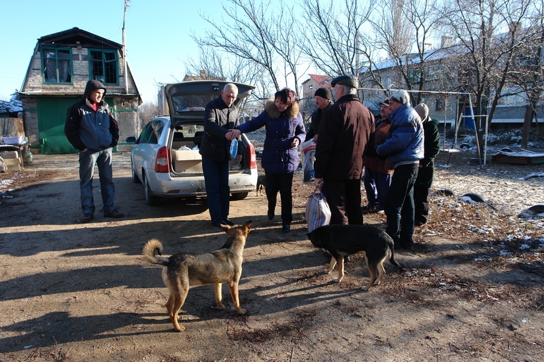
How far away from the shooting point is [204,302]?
10.5ft

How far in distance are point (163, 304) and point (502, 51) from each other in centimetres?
1329

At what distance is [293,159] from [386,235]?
1901 mm

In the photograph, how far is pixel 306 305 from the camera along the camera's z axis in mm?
3154

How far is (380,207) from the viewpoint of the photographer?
6.00 m

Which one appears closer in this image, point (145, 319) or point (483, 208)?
point (145, 319)

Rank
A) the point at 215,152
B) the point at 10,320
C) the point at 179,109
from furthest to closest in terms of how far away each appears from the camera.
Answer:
1. the point at 179,109
2. the point at 215,152
3. the point at 10,320

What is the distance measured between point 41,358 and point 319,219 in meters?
2.77

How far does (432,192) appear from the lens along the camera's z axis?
24.7 ft

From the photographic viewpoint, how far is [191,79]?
60.6 ft

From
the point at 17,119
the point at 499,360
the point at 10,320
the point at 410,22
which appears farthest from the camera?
the point at 17,119

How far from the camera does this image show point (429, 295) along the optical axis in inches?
130

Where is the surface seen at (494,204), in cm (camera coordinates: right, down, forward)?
(406, 44, 654)

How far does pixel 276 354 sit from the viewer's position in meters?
2.47

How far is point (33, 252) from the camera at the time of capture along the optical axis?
168 inches

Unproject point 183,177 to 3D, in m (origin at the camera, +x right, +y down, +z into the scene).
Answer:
(-1.43, -0.06, 5.78)

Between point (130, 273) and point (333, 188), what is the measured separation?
7.77ft

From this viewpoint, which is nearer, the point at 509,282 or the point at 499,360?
the point at 499,360

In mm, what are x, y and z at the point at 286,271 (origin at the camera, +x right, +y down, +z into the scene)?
(157, 972, 3836)

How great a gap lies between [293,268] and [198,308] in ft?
3.93

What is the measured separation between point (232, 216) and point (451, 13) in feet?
36.9

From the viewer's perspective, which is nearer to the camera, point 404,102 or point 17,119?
point 404,102

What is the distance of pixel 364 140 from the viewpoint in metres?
4.04
